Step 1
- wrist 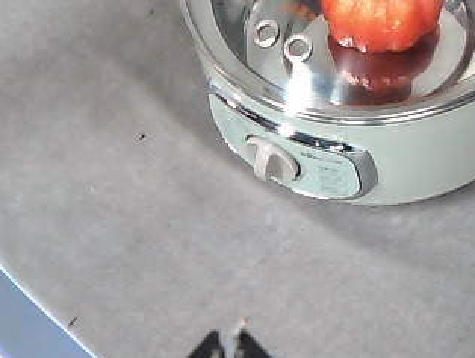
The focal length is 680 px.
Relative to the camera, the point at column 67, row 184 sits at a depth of 0.553 m.
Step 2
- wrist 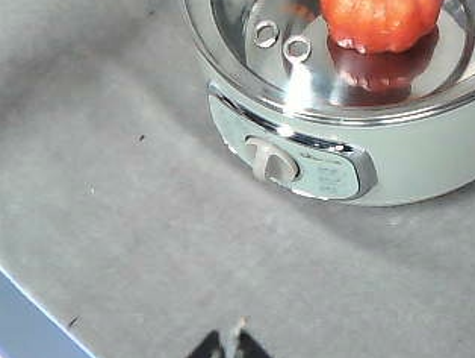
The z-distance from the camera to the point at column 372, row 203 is 0.471 m.
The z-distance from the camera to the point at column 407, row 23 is 0.451 m.
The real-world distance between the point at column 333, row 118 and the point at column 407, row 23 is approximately 0.114 m.
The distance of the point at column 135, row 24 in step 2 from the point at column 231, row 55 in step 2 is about 0.219 m.
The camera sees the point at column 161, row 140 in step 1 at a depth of 0.553 m.
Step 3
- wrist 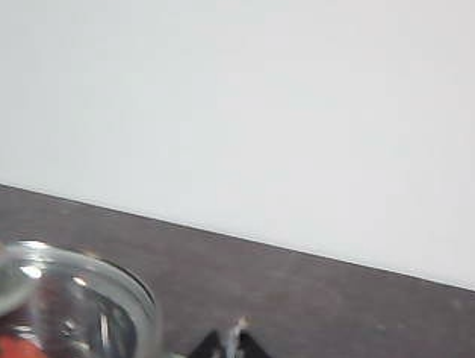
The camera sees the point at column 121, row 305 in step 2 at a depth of 0.501 m.
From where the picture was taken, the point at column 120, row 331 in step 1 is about 0.492 m away.
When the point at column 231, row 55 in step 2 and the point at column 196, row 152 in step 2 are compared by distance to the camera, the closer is the point at column 231, row 55 in step 2.
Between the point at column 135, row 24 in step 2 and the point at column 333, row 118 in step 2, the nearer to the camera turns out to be the point at column 333, row 118 in step 2.
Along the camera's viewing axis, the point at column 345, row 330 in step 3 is 0.713 m out.
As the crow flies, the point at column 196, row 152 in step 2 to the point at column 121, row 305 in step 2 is 0.133 m.
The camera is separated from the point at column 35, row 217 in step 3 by 0.935 m.
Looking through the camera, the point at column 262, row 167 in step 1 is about 0.443 m away.
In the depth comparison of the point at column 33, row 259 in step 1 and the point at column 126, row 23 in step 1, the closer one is the point at column 33, row 259 in step 1.
